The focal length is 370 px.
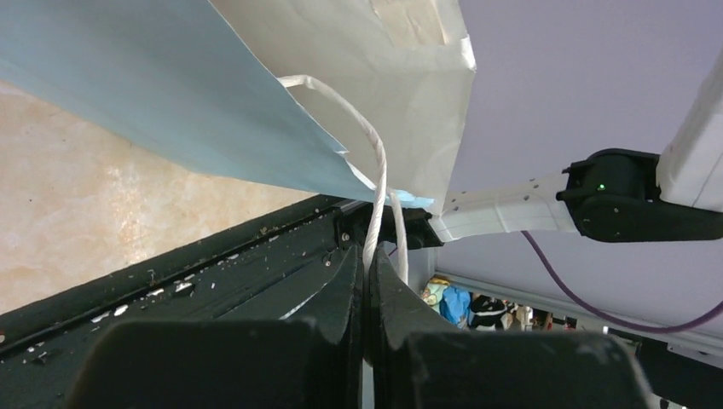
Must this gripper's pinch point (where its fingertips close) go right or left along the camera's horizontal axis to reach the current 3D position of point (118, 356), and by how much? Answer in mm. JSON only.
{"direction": "left", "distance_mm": 21}

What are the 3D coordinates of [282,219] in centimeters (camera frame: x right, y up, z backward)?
(-11.5, -2.0, -50.0)

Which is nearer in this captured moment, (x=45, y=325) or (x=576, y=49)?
(x=45, y=325)

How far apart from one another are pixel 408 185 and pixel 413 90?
7.0cm

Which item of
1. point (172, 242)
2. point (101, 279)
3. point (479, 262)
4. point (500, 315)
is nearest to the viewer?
point (101, 279)

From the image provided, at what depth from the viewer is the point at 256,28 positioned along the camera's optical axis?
0.952ft

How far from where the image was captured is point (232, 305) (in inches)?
17.32

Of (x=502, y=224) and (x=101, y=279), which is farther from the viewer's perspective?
(x=502, y=224)

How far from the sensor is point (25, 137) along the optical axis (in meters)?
0.27

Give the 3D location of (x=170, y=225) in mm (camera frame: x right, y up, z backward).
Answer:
(-198, -21, -368)

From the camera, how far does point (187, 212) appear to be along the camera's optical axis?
381 millimetres

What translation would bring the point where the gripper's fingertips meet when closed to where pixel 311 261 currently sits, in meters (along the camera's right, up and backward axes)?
(-0.084, -0.065, -0.402)

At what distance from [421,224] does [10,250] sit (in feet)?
1.49

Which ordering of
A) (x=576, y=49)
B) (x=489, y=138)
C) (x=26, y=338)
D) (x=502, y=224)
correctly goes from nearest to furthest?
(x=26, y=338), (x=502, y=224), (x=576, y=49), (x=489, y=138)

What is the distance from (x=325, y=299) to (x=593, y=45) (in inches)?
31.25

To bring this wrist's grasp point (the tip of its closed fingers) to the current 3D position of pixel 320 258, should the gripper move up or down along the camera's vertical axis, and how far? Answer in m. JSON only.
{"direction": "down", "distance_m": 0.064}

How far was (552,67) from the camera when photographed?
72.1 cm

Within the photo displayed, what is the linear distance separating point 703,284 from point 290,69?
0.82 m

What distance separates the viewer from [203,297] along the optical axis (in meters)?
0.41

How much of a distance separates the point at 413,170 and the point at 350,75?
90 mm

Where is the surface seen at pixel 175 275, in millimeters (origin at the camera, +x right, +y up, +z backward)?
(-199, -74, -379)

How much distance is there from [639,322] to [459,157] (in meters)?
0.51

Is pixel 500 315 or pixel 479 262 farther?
pixel 500 315

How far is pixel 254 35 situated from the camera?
0.30m

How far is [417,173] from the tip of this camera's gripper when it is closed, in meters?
0.14

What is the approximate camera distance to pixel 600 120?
2.298ft

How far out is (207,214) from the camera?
1.315 feet
